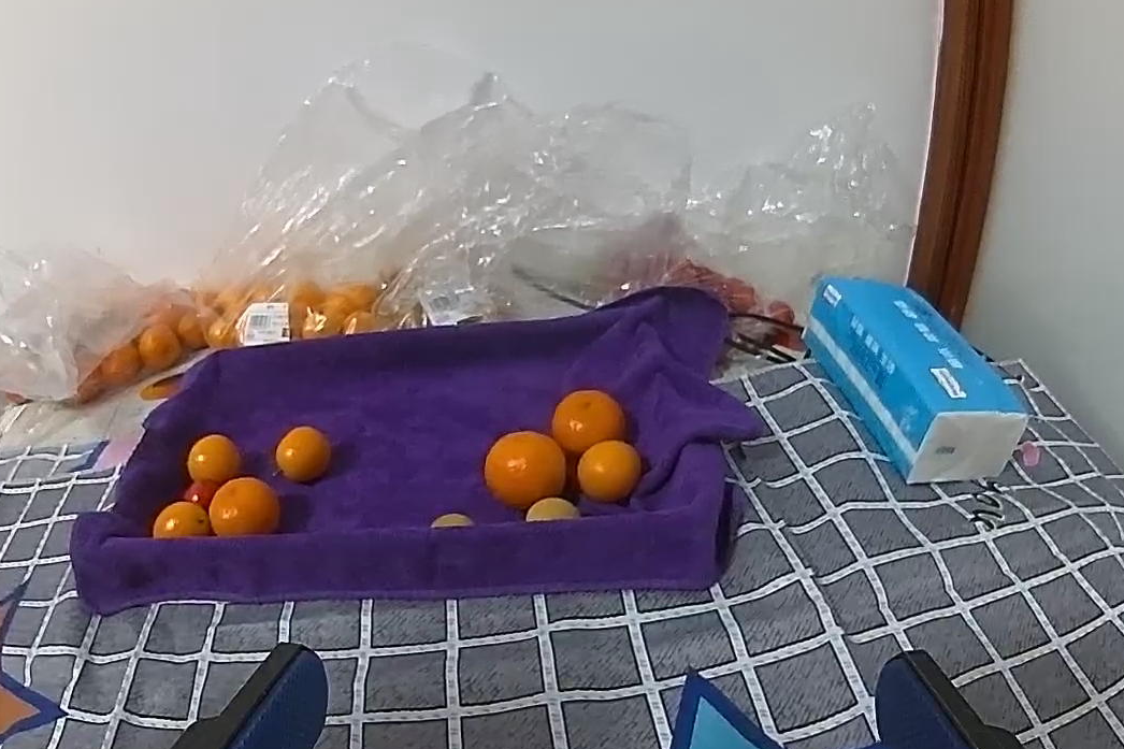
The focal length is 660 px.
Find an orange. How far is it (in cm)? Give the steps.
Pixel: (527, 466)
Opposite edges: (485, 470), (565, 470)
Size in the image = 565 − 485 = 80 px
True size ≈ 4.2 cm
Depth = focal length × true size ÷ size in the image = 660 × 4.2 ÷ 80 = 34.6 cm
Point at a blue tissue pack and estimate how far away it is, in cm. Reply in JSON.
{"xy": [921, 389], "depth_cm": 34.3}
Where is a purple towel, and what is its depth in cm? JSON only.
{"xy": [414, 408], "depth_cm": 42.8}
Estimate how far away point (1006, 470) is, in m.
0.386
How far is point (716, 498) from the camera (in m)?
0.317
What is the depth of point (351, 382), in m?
0.444
